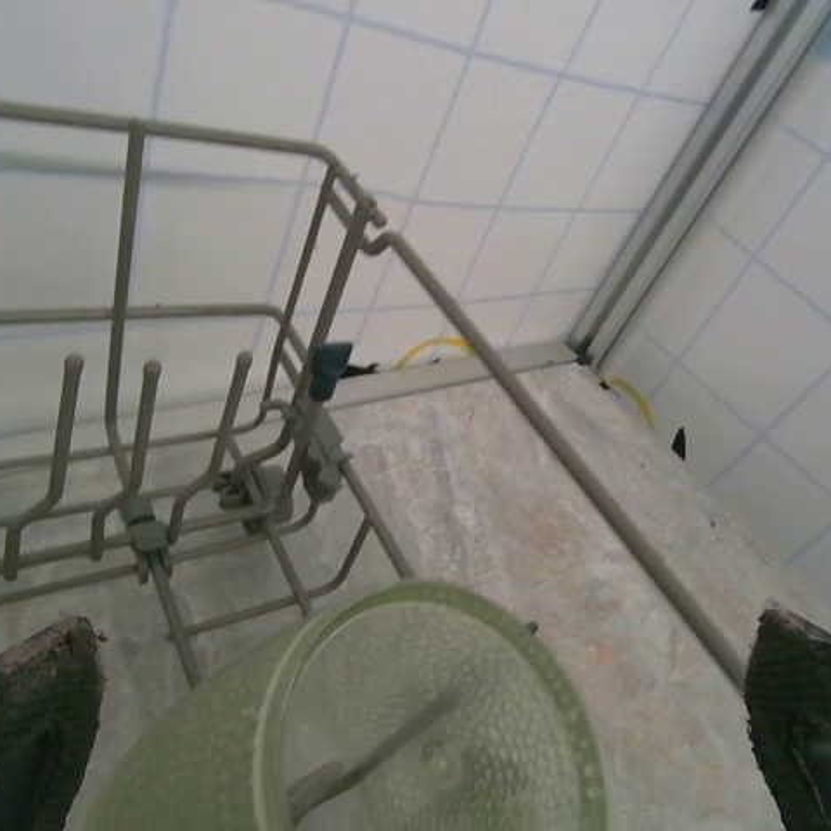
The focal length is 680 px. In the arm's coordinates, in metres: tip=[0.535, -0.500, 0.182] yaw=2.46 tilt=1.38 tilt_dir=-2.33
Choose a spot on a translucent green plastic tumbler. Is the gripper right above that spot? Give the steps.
Translucent green plastic tumbler: at (400, 727)
Going straight down, the gripper lands at: (400, 689)
Error right in the picture: about 0.001 m
Error up in the picture: about -0.004 m
Picture right, in the arm's axes = (cos(yaw), sin(yaw)) = (cos(2.46), sin(2.46)) = (-0.777, 0.630)
Picture up, in the arm's axes = (-sin(yaw), cos(yaw)) = (-0.630, -0.777)
Move = error right * picture right + error up * picture up = 0.001 * (-0.777, 0.630) + (-0.004) * (-0.630, -0.777) = (0.002, 0.004) m
Target = tip + move = (0.535, -0.500) + (0.002, 0.004) = (0.537, -0.496) m
Length of the move = sqrt(0.002^2 + 0.004^2) = 0.004 m
Lined up (within 0.02 m)? 0.004 < 0.02, so yes
